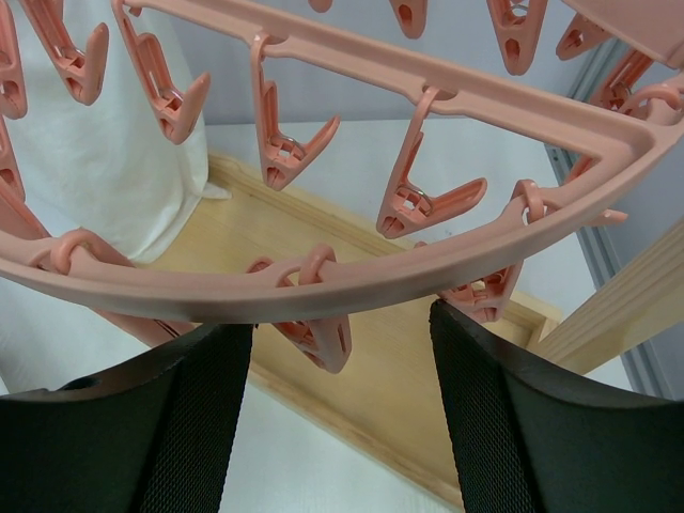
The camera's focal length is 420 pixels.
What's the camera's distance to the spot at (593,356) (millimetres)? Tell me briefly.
About 246 mm.

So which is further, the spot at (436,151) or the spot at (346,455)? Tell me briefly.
The spot at (436,151) is more distant.

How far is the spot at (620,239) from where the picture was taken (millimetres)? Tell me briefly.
The spot at (620,239) sits about 591 mm away.

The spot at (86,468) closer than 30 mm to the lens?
no

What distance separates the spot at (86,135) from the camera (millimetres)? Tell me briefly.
430 mm, roughly.

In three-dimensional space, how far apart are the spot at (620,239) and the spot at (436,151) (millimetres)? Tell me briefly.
Roughly 296 mm in a straight line.

